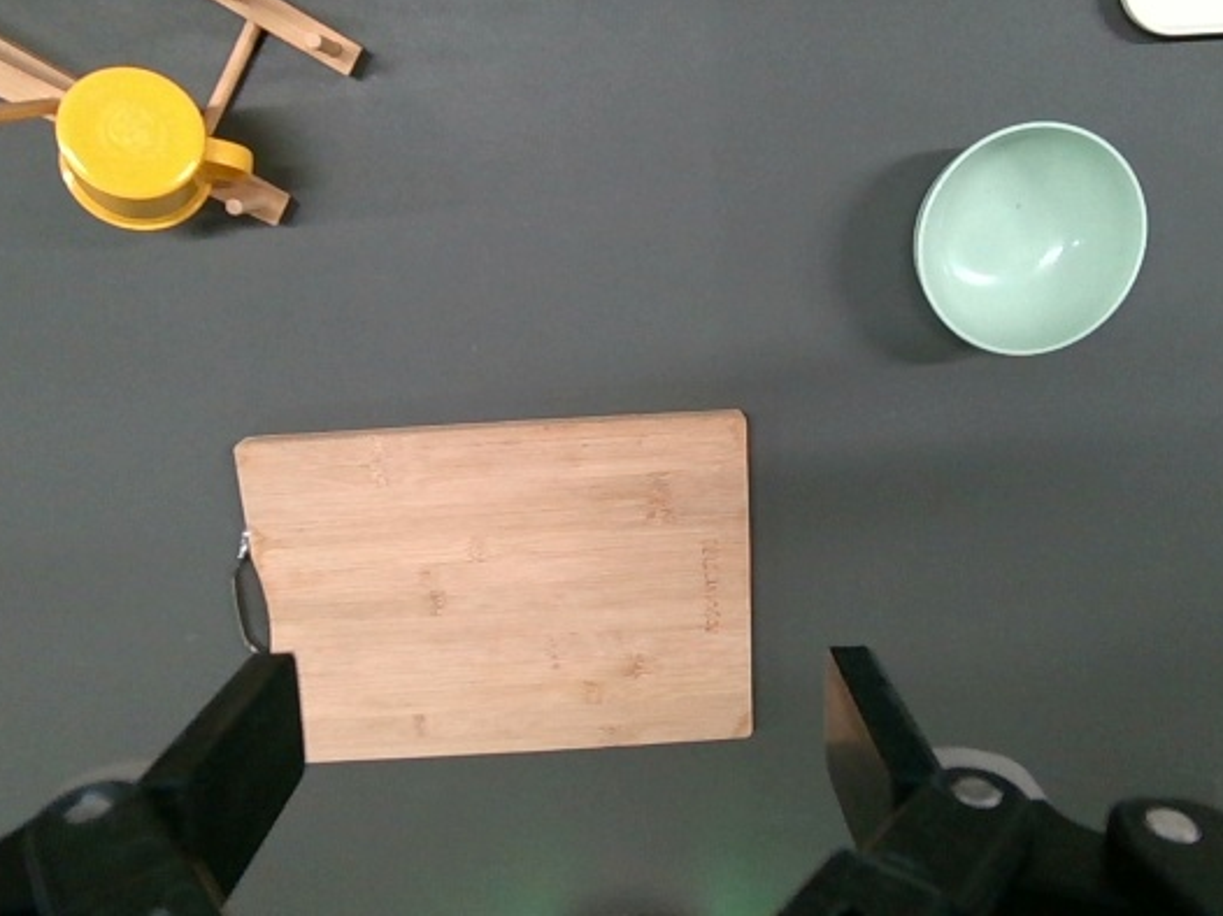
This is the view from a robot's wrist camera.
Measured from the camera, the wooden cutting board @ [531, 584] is 23.8 inches away.
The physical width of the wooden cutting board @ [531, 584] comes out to 12.7 inches.
